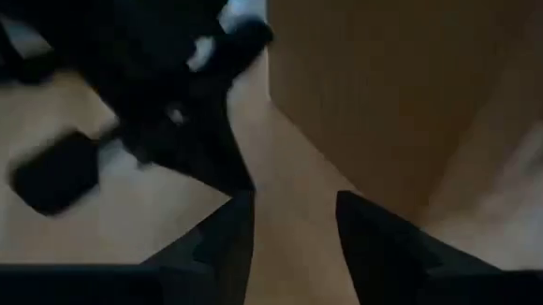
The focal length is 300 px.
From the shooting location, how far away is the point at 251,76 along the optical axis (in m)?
0.507

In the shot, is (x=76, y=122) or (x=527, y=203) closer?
(x=527, y=203)

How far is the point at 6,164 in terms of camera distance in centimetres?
35.0

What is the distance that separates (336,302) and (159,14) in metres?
0.231

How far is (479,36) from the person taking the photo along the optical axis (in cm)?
15.7

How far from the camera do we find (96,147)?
0.165 metres

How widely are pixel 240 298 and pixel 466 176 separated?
21.5 centimetres

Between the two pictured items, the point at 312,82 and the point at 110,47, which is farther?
the point at 312,82

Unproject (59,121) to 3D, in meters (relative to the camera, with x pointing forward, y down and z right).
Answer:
(0.413, -0.044, -0.295)

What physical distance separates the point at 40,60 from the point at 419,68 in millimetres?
608

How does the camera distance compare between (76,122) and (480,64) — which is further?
(76,122)

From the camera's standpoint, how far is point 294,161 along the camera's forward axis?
0.354 metres

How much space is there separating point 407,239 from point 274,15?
320 mm

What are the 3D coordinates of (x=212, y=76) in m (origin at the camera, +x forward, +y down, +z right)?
(0.212, -0.054, -0.042)

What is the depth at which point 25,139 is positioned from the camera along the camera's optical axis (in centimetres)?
38.4

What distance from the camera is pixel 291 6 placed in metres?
0.302

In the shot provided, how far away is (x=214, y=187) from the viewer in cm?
21.0

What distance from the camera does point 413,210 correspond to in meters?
0.254

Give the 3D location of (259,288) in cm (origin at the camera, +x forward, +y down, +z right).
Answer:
(24.4, 11.0, -1.0)

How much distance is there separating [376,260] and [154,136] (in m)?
0.151

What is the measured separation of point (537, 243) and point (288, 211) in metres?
0.225

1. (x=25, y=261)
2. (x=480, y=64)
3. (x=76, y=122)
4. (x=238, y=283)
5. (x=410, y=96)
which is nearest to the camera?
(x=238, y=283)

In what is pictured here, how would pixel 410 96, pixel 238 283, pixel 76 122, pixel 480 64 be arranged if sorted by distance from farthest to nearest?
pixel 76 122
pixel 410 96
pixel 480 64
pixel 238 283
